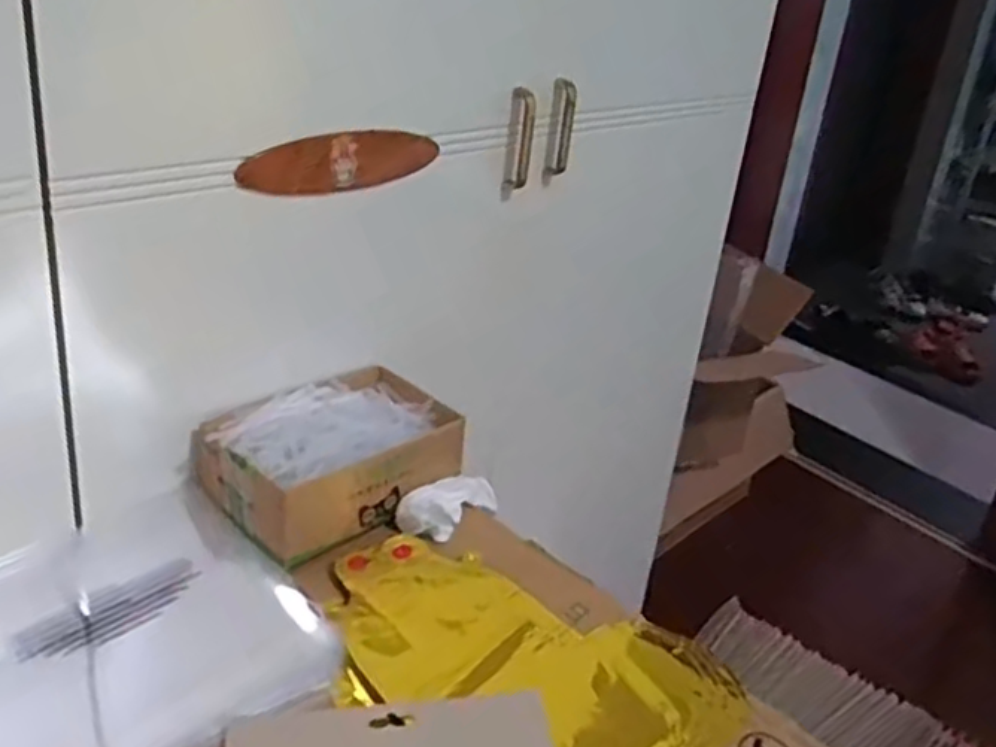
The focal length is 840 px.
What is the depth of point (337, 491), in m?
0.666
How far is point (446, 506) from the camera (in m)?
0.696
